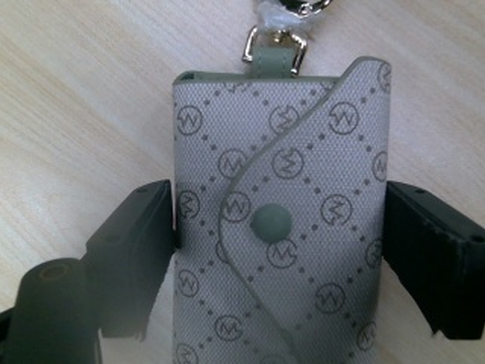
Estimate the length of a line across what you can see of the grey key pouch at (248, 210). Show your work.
Real span ≈ 5.4 cm
Endpoints: (176, 210), (382, 210)
Apparent span = 382 - 176 = 206 px
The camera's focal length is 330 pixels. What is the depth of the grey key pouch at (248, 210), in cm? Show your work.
Distance = focal length · real span / apparent span = 330 · 5.4 / 206 = 8.7 cm
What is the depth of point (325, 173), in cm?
8.8
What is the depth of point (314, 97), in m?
0.089
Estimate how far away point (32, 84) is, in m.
0.119
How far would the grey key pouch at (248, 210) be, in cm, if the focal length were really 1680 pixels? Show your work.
Distance = focal length · real span / apparent span = 1680 · 5.4 / 206 = 44.0 cm
